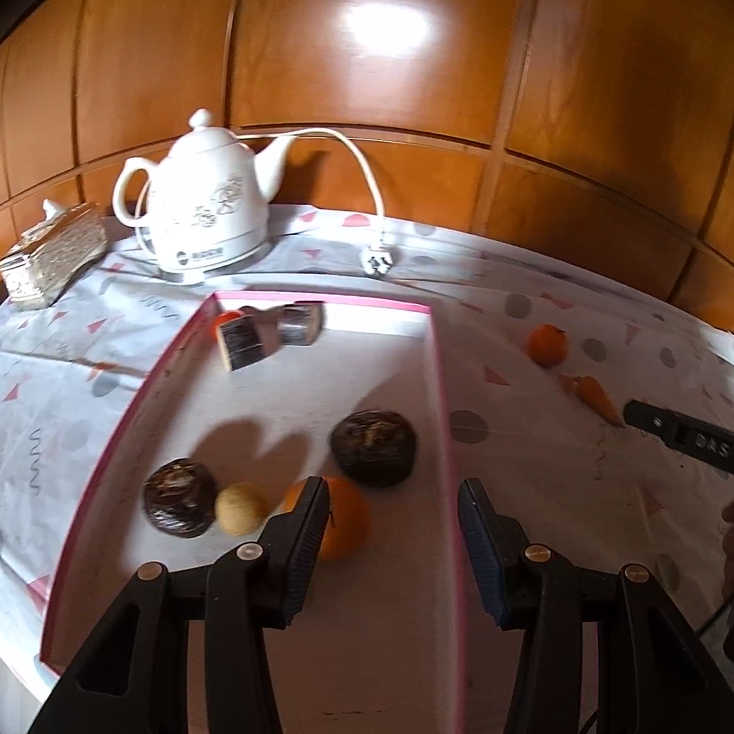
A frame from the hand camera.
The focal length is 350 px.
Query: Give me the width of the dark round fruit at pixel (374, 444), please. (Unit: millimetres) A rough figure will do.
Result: 45 mm.
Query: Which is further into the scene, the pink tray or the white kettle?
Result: The white kettle.
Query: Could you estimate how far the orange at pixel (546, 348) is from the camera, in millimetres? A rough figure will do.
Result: 281 mm.
